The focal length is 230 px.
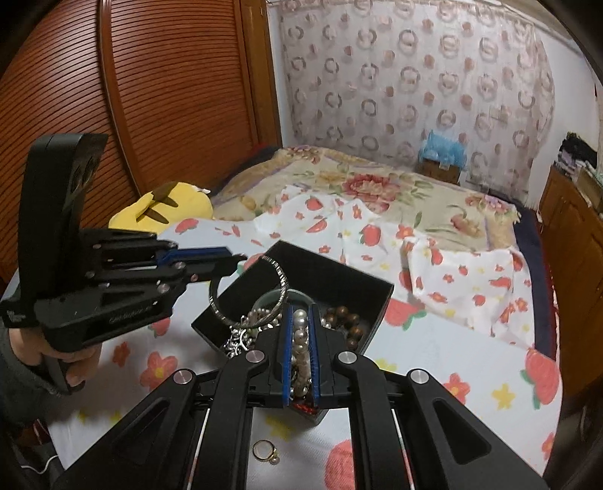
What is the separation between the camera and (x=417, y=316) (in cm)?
22.2

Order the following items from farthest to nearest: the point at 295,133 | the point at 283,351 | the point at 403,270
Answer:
the point at 295,133, the point at 403,270, the point at 283,351

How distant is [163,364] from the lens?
20.5 cm

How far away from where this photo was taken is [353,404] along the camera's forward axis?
64mm

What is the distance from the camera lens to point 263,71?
152.2cm

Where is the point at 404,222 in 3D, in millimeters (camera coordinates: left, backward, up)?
(-390, -807, 118)

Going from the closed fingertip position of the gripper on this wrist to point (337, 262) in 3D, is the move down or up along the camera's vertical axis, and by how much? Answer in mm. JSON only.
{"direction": "up", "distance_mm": 29}

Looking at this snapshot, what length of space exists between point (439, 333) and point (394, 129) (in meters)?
1.870

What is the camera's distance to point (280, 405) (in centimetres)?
6.7

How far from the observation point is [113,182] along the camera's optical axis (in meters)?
0.638

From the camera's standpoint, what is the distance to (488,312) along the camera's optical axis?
0.387m

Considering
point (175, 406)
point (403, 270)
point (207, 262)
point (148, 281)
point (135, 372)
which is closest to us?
point (175, 406)

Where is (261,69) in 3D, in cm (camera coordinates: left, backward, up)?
(33.1, -150.0, 157.3)

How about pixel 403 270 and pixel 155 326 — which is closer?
pixel 155 326

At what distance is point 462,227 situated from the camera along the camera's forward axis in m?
0.759

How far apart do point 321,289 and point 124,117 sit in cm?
89.3

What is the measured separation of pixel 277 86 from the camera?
1.774m

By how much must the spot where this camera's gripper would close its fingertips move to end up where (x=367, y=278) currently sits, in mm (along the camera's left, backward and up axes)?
(-58, -70, 15)

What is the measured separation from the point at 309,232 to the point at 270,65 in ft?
6.187

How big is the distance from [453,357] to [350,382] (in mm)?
183

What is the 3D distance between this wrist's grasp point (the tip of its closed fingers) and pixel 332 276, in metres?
0.099

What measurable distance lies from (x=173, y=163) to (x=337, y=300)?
0.922 metres

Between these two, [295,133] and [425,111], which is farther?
[295,133]

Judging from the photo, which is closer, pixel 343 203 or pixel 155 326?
pixel 155 326

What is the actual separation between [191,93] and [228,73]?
0.249 metres

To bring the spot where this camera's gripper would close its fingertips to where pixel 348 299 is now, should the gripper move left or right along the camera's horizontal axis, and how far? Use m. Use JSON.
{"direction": "right", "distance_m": 0.046}

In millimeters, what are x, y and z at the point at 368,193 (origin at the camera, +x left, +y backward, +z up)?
(-297, -972, 268)
